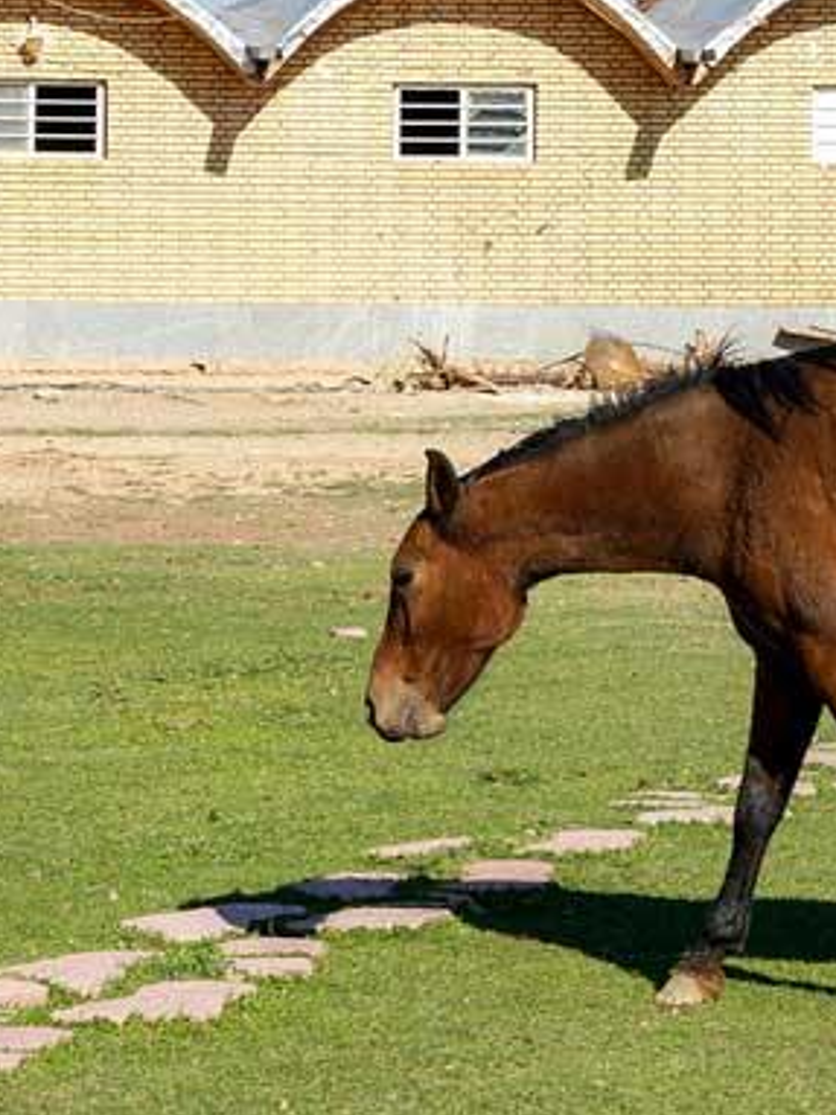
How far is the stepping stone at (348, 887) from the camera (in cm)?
1104.7
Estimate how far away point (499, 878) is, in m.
11.168
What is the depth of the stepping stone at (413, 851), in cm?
1178.1
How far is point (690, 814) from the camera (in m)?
12.453
